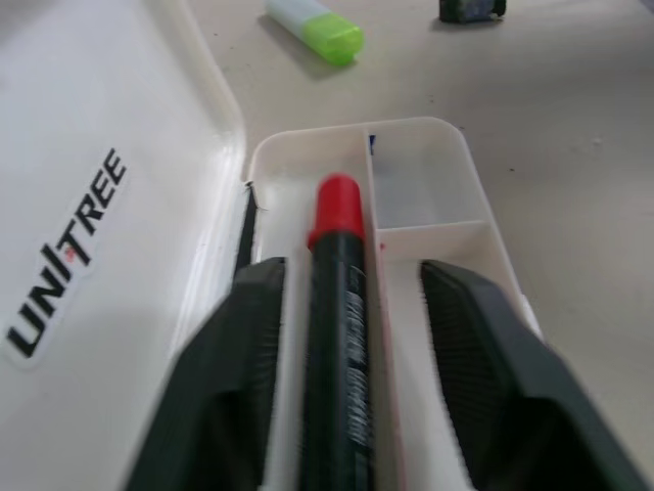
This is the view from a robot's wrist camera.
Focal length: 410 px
**Question:** Distance of the point at (150, 211) from camera < 8 in?
**Answer:** Yes.

**Question:** the camera and the point at (425, 439) less than 2 in apart?
**Answer:** No.

**Question:** Find the distance between the point at (447, 372) and the camera. I need it in inches. Just the number.
**Answer:** 3.7

**Question:** what is distance between the point at (285, 190) and the point at (425, 439)
I need it in inches. Just the number.
**Answer:** 3.7

